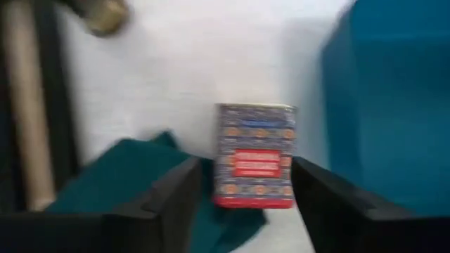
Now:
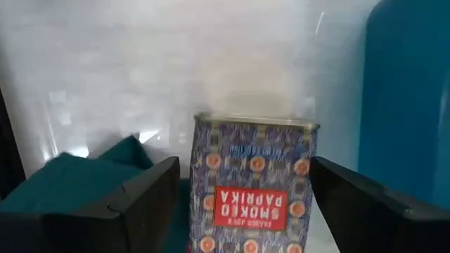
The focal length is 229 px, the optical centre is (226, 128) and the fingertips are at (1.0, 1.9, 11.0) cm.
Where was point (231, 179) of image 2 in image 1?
[244, 143]
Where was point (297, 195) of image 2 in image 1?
[286, 152]
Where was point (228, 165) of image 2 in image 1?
[242, 134]
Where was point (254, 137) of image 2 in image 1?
[256, 115]
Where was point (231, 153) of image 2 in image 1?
[243, 126]
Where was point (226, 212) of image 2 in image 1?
[242, 166]
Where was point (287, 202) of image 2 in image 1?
[280, 157]
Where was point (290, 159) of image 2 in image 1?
[280, 129]
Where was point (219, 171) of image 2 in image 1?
[236, 138]
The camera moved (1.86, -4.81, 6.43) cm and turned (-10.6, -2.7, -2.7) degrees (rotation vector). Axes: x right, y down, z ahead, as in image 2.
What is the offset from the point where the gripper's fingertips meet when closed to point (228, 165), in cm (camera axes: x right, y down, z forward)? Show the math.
In image 1: (242, 134)
Lens distortion: small
With the camera's turn undone = (242, 134) rotated by (10.6, 2.7, 2.7) degrees = (254, 92)
Parallax in y = 92 - 165 = -73 px
Pixels from centre = 92 - 128 = -36 px
Depth = (focal length * move down - pixels from centre * move ahead) / parallax = (229 * (-4.81) - (-36) * 6.43) / (-73) = (-1101.49 - (-231.48)) / (-73) = -870.01 / (-73) = 11.9 cm
Right of the camera = (x - centre x) * depth / focal length = (228 - 226) * 11.9 / 229 = 0.1 cm
Down from the camera = (y - centre y) * depth / focal length = (165 - 128) * 11.9 / 229 = 1.9 cm
Offset = (right, down, depth) - fingertips = (0.1, 1.9, 11.9) - (1.0, 1.9, 11.0) = (-0.9, 0.0, 0.9) cm
Between the fingers? maybe
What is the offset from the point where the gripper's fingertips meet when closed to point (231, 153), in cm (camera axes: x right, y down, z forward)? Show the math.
In image 1: (243, 126)
Lens distortion: small
With the camera's turn undone = (243, 126) rotated by (10.6, 2.7, 2.7) degrees = (255, 84)
Parallax in y = 84 - 153 = -69 px
Pixels from centre = 84 - 128 = -44 px
Depth = (focal length * move down - pixels from centre * move ahead) / parallax = (229 * (-4.81) - (-44) * 6.43) / (-69) = (-1101.49 - (-282.92)) / (-69) = -818.57 / (-69) = 11.9 cm
Right of the camera = (x - centre x) * depth / focal length = (231 - 226) * 11.9 / 229 = 0.3 cm
Down from the camera = (y - centre y) * depth / focal length = (153 - 128) * 11.9 / 229 = 1.3 cm
Offset = (right, down, depth) - fingertips = (0.3, 1.3, 11.9) - (1.0, 1.9, 11.0) = (-0.7, -0.6, 0.9) cm
Between the fingers? maybe
